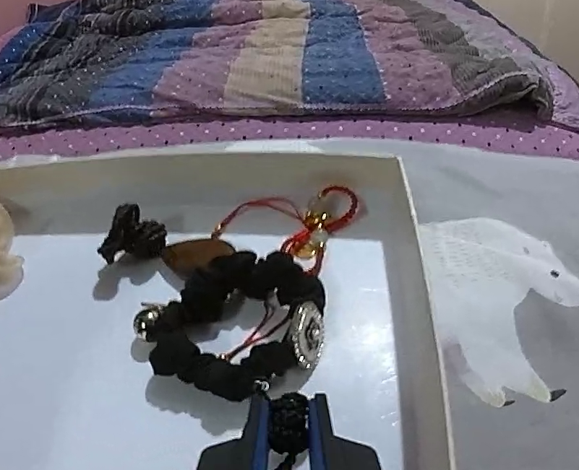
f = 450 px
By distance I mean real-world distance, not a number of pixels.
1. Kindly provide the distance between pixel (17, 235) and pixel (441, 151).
26.4 cm
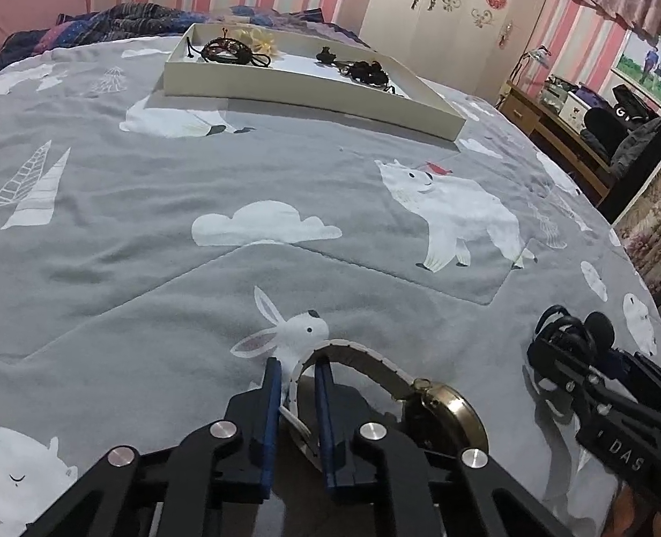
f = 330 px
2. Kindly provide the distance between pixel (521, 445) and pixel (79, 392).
20.9 cm
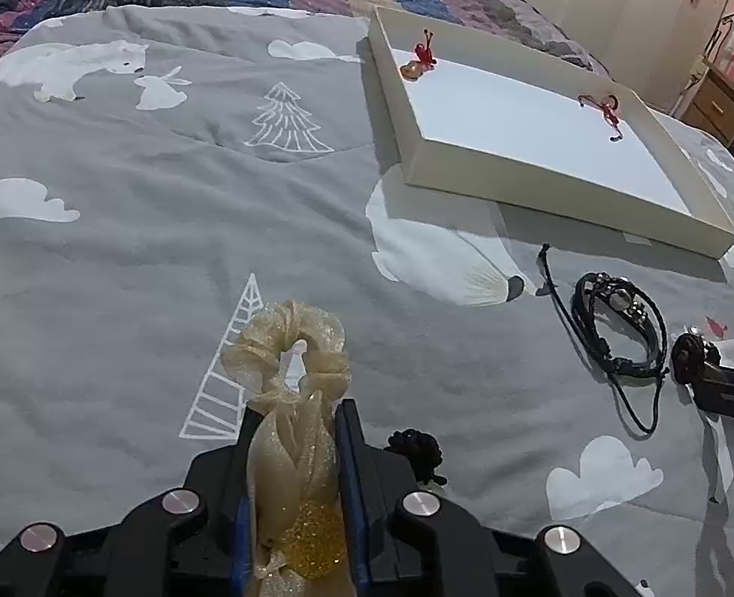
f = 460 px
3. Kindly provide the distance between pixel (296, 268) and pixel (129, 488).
12.1 cm
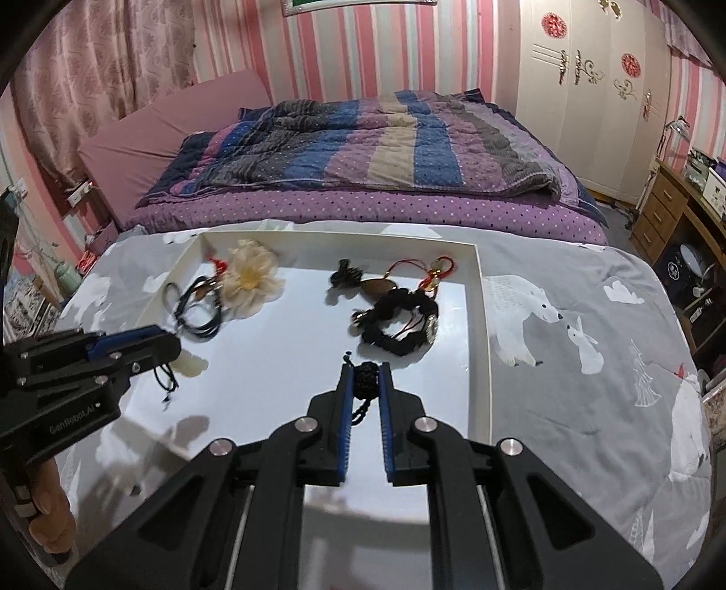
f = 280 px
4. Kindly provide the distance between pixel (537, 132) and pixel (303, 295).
227.0 cm
